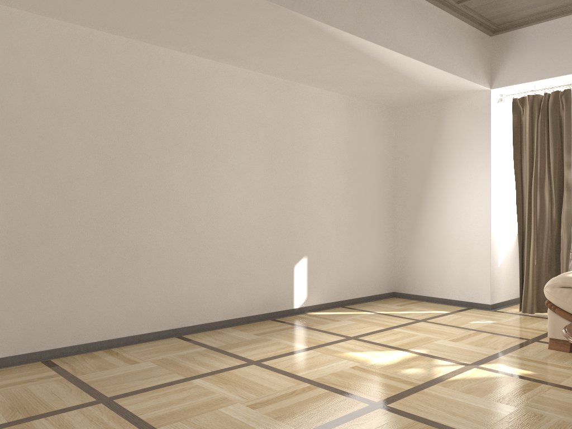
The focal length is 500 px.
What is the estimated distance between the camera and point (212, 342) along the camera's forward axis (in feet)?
12.5

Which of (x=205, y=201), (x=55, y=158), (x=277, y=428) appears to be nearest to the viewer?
(x=277, y=428)

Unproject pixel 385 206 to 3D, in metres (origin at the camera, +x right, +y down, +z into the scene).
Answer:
(1.18, -0.09, 5.91)

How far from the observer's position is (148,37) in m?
3.71

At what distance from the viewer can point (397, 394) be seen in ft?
8.81

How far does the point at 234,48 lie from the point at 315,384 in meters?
2.62

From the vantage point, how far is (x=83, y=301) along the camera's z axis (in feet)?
11.5

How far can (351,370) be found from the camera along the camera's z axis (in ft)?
10.2

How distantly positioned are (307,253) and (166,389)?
98.7 inches

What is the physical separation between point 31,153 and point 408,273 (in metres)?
4.23

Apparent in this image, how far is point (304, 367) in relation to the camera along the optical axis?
315 cm

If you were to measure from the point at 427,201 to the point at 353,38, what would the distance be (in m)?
2.57

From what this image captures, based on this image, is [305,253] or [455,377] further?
[305,253]

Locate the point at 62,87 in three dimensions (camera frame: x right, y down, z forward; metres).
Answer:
(-1.53, -0.87, 3.40)

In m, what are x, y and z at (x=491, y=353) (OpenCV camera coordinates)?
(1.45, 0.98, 3.49)

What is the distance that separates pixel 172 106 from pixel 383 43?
5.73ft

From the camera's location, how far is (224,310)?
432cm

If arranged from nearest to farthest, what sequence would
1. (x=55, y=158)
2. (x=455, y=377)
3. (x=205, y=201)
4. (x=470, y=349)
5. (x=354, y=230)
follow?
(x=455, y=377), (x=55, y=158), (x=470, y=349), (x=205, y=201), (x=354, y=230)

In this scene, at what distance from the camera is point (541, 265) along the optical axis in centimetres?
491

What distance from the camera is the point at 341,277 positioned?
5.36 m

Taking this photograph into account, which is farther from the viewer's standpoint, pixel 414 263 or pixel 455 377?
pixel 414 263

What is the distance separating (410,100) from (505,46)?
110 cm

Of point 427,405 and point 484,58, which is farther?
point 484,58
